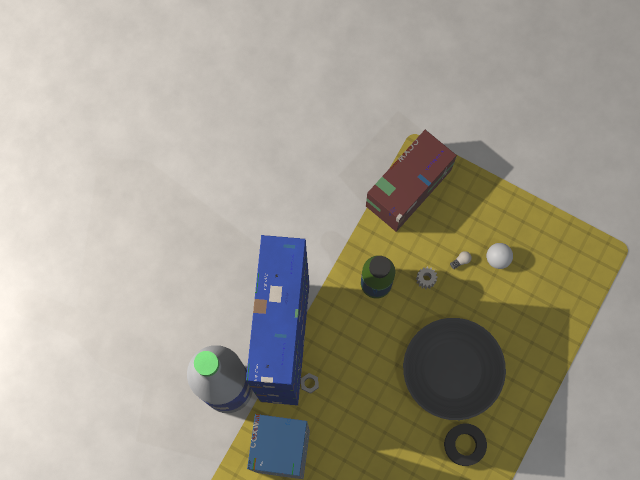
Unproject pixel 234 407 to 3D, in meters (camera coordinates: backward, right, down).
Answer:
(-1.565, -0.123, 0.241)

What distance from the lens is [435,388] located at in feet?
5.33

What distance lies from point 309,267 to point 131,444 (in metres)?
0.38

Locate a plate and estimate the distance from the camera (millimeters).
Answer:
(454, 369), 1632 millimeters

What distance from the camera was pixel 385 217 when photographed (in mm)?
1661

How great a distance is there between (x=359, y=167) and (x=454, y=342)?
0.31 meters

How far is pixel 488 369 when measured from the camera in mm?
1626

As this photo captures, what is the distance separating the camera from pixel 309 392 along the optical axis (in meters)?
1.62

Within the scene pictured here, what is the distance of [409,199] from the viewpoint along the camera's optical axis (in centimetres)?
161.7

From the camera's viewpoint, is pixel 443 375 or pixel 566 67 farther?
pixel 566 67

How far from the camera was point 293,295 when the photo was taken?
4.460 ft

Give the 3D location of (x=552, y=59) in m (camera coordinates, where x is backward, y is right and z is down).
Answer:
(-1.753, 0.374, -0.291)

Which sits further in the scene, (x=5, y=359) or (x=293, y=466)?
(x=5, y=359)

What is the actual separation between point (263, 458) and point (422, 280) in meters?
0.40

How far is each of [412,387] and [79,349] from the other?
505mm

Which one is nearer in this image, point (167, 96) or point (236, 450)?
point (236, 450)

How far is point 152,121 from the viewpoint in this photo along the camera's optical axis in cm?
173.3

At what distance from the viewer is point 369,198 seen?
1.64m
